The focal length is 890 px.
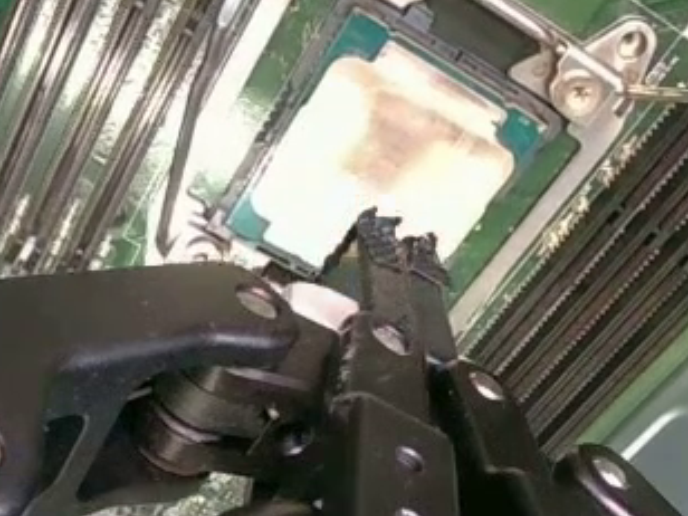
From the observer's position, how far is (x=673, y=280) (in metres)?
0.200

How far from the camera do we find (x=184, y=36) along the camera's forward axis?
0.174 metres

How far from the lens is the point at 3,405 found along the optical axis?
0.245 ft

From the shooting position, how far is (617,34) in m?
0.174

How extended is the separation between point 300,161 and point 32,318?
97 millimetres

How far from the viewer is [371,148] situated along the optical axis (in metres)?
0.178

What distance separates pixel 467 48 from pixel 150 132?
0.215 ft

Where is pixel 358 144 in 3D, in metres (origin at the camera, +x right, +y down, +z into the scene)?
(0.003, -0.022, 0.178)

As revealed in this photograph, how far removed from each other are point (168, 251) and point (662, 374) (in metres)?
0.120

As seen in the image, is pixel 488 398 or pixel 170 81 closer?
pixel 488 398

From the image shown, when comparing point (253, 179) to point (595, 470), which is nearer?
point (595, 470)

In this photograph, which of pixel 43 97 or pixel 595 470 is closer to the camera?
pixel 595 470

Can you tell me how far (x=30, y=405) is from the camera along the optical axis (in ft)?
0.251

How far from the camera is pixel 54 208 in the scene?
190 millimetres

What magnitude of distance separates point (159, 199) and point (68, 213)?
20 mm

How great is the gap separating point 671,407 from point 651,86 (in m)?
0.080

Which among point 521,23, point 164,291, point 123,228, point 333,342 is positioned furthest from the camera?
point 123,228

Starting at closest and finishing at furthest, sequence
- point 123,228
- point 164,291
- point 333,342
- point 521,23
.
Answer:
point 164,291 → point 333,342 → point 521,23 → point 123,228

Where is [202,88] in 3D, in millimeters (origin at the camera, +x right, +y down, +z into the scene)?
(-28, -33, 179)

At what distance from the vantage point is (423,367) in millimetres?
125

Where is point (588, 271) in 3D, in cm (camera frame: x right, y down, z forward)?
(5.5, 0.3, 20.2)

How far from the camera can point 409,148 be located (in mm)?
178

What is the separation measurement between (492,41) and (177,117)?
2.51 inches
